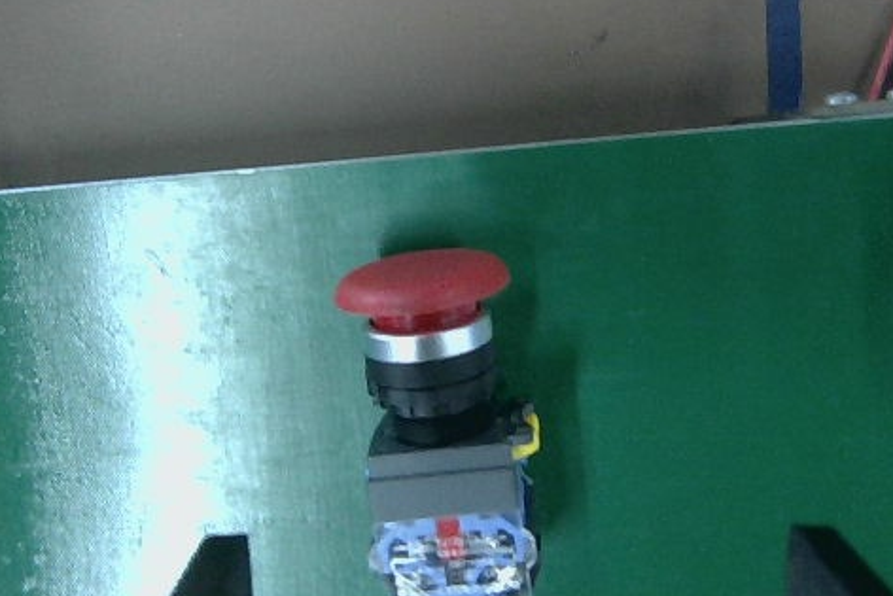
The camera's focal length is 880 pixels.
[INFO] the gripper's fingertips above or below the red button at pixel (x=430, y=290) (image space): below
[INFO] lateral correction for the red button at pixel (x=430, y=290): left
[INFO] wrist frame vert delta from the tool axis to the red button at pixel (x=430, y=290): up: 0.040 meters
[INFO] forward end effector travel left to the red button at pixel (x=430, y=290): 0.042 meters
